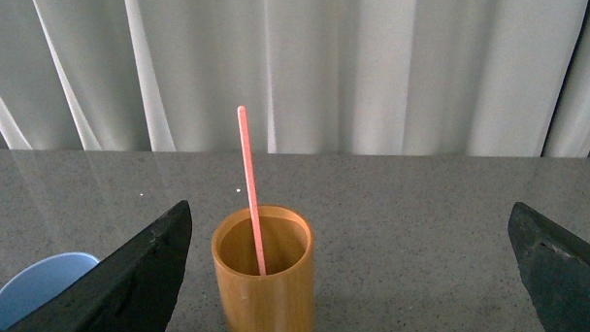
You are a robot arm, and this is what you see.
> What vertical offset, in the gripper frame, lies between the blue cup and the gripper's approach axis, in centimeters? Leave out the unit. Use signs: + is up.
-20.5
> Check: the blue cup lies to the left of the end effector?
Yes
> What's the z-distance of the blue cup from the camera, in centimeters? Leave out the unit.
32.3
